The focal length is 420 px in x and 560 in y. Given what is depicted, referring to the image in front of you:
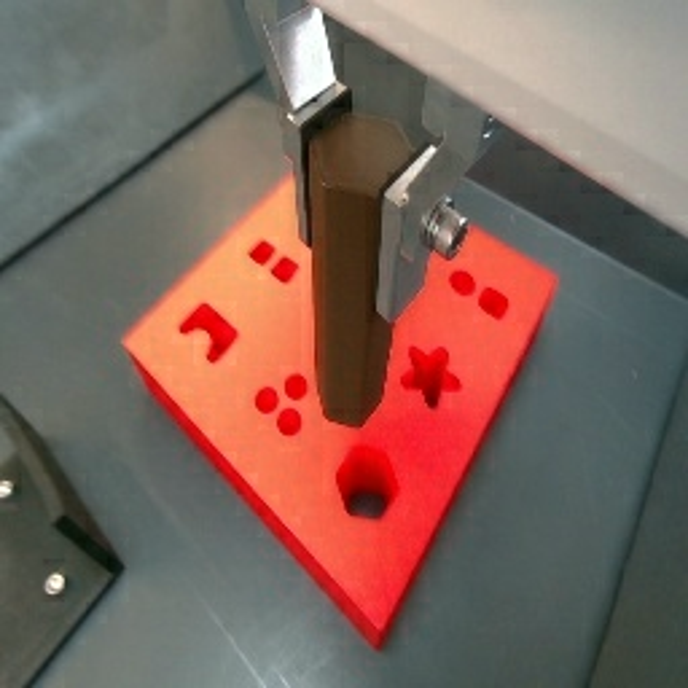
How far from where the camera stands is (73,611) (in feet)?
0.850

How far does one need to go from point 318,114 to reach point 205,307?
210mm

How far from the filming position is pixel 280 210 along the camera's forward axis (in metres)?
0.359

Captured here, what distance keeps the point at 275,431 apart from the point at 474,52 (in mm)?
215

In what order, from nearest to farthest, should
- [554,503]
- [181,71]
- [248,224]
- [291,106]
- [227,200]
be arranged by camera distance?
[291,106] < [554,503] < [248,224] < [227,200] < [181,71]

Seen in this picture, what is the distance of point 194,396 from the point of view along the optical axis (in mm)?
277

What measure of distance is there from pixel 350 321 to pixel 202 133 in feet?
1.445

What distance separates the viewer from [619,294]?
1.199ft

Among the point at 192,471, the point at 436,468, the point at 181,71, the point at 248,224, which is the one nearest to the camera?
the point at 436,468

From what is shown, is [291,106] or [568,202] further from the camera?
[568,202]

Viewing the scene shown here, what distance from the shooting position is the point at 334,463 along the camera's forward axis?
25.0 cm

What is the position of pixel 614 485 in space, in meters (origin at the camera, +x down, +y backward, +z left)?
(0.073, -0.287, -0.192)

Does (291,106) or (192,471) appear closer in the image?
(291,106)

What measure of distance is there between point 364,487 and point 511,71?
0.804ft

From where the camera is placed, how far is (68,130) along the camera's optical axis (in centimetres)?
44.9

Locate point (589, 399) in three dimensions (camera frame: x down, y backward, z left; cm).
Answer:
(3.2, -31.9, -19.4)

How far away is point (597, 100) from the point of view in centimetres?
6.1

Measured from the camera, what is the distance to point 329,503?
23.9 cm

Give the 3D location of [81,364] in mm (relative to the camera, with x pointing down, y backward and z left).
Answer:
(13, -356, 218)

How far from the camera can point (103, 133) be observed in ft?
1.529

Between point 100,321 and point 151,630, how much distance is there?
0.707 feet

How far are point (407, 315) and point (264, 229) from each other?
0.133m

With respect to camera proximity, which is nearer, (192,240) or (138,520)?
(138,520)
